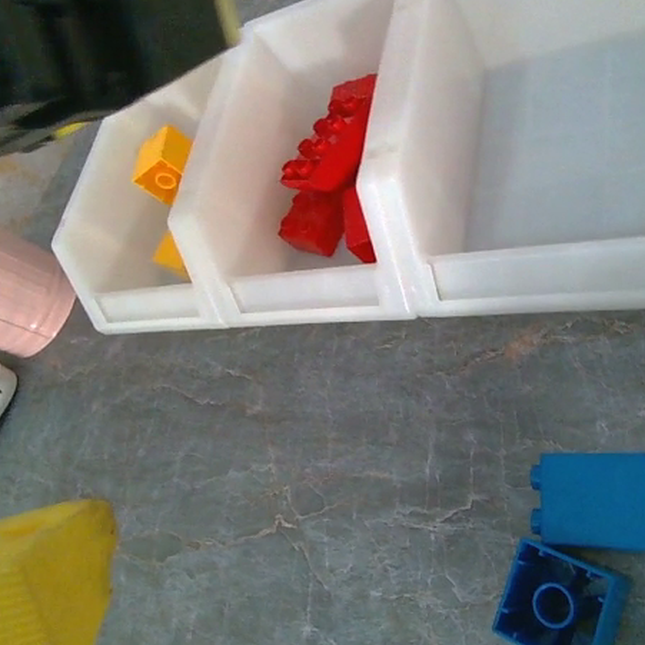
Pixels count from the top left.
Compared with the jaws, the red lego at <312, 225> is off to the left.
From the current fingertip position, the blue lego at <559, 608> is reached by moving 5.4cm to the right, 9.5cm down and 5.5cm forward.
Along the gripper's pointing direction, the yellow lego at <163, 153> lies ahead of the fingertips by 31.4cm.
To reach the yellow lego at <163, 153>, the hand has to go left.
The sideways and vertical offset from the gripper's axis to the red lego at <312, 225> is 4.9cm to the left and 2.2cm down.
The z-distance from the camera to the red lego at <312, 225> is 32.7cm.
